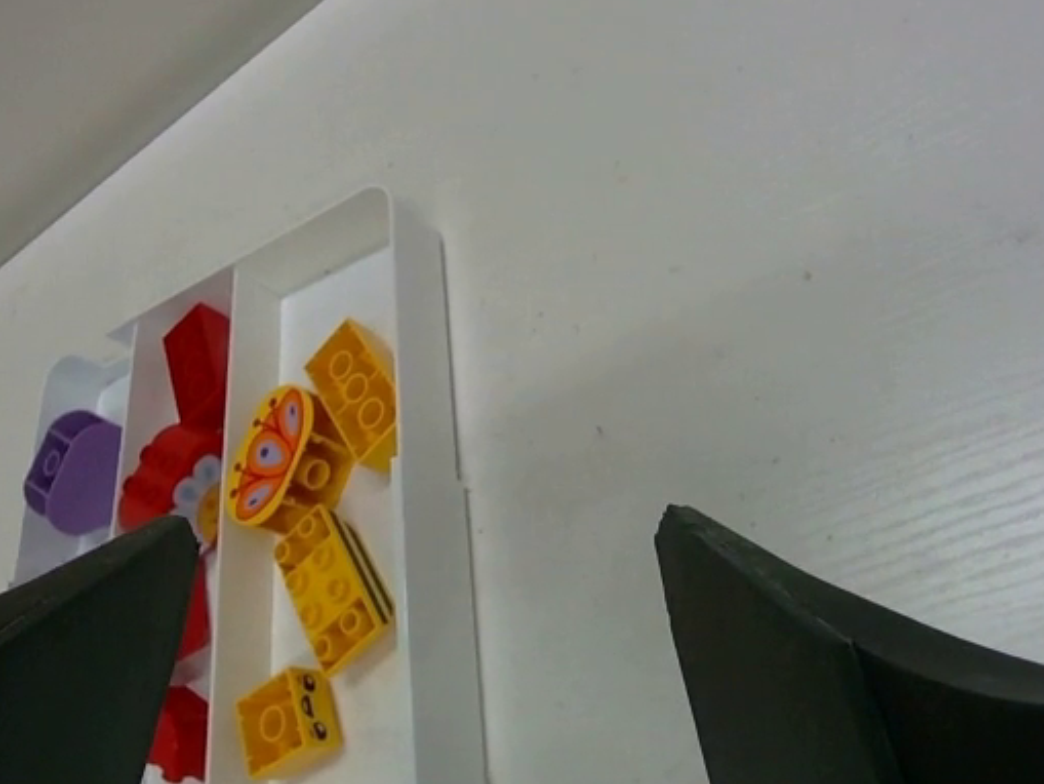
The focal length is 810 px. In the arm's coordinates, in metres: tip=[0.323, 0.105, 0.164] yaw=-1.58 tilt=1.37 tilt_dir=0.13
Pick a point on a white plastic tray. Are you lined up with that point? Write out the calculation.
White plastic tray: at (415, 530)
Where the gripper would land if lowered vertically: (701, 642)
Offset right in the image ≈ -0.082 m
Offset up in the image ≈ 0.043 m
Image right, in the arm's axes = (cos(yaw), sin(yaw)) = (cos(-1.58), sin(-1.58)) = (-0.009, -1.000)
Image up, in the arm's axes = (-sin(yaw), cos(yaw)) = (1.000, -0.009)
Move = offset right × image right + offset up × image up = -0.082 × (-0.009, -1.000) + 0.043 × (1.000, -0.009) = (0.044, 0.082) m
New position = tip + move = (0.323, 0.105) + (0.044, 0.082) = (0.367, 0.187) m
Length of the move = √(0.044² + 0.082²) = 0.093 m
Lined up (within 0.02 m)? 0.093 ≥ 0.02, so no
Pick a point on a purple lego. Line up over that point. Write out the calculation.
Purple lego: at (72, 471)
Where the gripper would land if lowered vertically: (701, 642)
Offset right in the image ≈ -0.300 m
Offset up in the image ≈ 0.116 m
Image right, in the arm's axes = (cos(yaw), sin(yaw)) = (cos(-1.58), sin(-1.58)) = (-0.009, -1.000)
Image up, in the arm's axes = (-sin(yaw), cos(yaw)) = (1.000, -0.009)
Move = offset right × image right + offset up × image up = -0.300 × (-0.009, -1.000) + 0.116 × (1.000, -0.009) = (0.119, 0.299) m
New position = tip + move = (0.323, 0.105) + (0.119, 0.299) = (0.442, 0.404) m
Length of the move = √(0.119² + 0.299²) = 0.322 m
Lined up already (within 0.02 m)? 0.322 ≥ 0.02, so no
